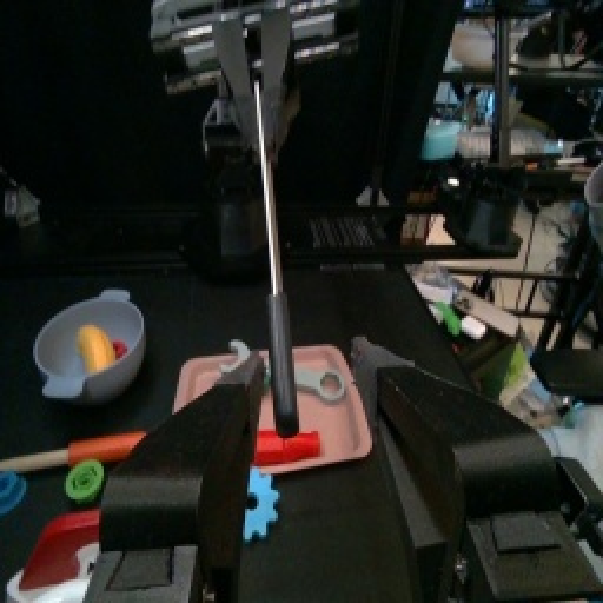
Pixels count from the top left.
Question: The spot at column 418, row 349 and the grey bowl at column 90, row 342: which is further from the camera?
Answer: Of the spot at column 418, row 349 and the grey bowl at column 90, row 342, the one with the larger depth is the spot at column 418, row 349.

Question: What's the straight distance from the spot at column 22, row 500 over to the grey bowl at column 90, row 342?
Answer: The grey bowl at column 90, row 342 lies at a distance from the spot at column 22, row 500 of about 148 mm.

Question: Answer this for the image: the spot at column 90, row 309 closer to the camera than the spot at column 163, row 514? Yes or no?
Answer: no

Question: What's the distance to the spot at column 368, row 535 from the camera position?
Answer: The z-distance from the camera to the spot at column 368, row 535 is 373 mm.

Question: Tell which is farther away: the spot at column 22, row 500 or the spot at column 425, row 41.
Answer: Of the spot at column 22, row 500 and the spot at column 425, row 41, the more distant from the viewpoint is the spot at column 425, row 41.

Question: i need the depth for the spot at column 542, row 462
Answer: The z-distance from the camera to the spot at column 542, row 462 is 72 mm.

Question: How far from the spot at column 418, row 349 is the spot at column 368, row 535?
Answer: The distance separating the spot at column 368, row 535 and the spot at column 418, row 349 is roughly 257 mm.

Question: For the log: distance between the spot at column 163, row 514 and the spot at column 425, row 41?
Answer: A string stretched from the spot at column 163, row 514 to the spot at column 425, row 41 would measure 893 mm.

